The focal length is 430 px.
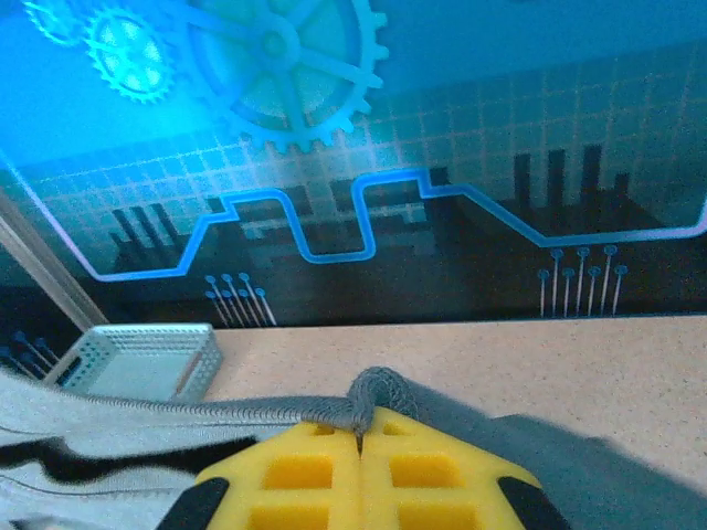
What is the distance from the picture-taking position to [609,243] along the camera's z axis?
2.052 feet

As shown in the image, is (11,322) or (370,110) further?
(11,322)

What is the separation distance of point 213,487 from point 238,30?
23.27 inches

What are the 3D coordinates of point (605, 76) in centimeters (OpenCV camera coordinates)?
(28.9, -22.2, 49.2)

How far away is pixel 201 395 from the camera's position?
753 mm

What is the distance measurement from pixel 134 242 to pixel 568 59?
749mm

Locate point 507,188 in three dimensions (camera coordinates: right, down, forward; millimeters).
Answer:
(213, -113, 602)

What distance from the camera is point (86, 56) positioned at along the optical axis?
59.0 centimetres

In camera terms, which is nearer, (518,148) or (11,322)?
(518,148)

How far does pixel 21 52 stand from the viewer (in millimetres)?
602

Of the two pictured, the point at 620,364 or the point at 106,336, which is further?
the point at 106,336

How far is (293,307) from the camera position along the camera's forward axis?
0.831 metres

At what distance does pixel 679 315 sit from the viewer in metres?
0.664

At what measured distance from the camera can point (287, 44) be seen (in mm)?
536

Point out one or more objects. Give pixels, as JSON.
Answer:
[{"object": "light blue mesh basket", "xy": [138, 362]}]

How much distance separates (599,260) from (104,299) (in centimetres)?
95.1

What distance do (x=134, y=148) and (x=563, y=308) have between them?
29.09 inches

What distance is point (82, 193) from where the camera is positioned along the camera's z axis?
2.460 feet
